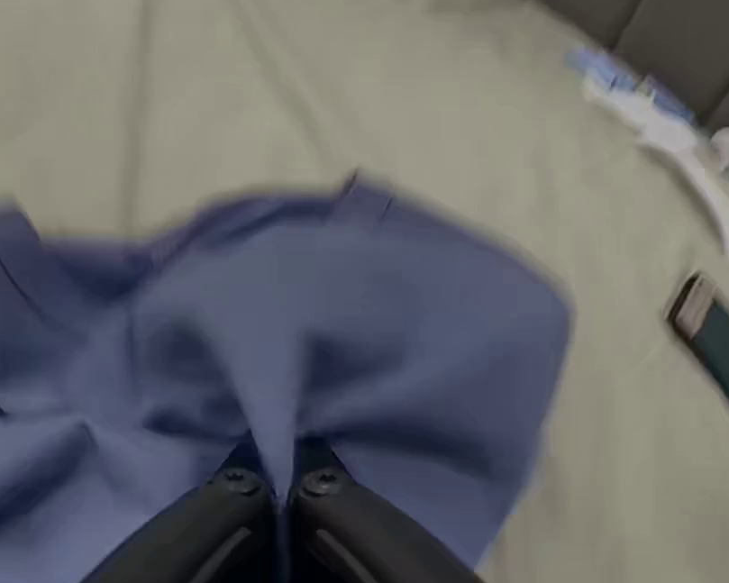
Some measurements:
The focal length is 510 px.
From where the picture was taken, the spot at pixel [451, 57] is about 37.5 centimeters away.
Looking through the camera, the spot at pixel [322, 180] is about 23.4 centimeters away.
Looking through the camera, the spot at pixel [524, 393] is about 16.4 centimeters away.
Of the spot at pixel [42, 323] and the spot at pixel [405, 191], the camera is closer to the spot at pixel [42, 323].
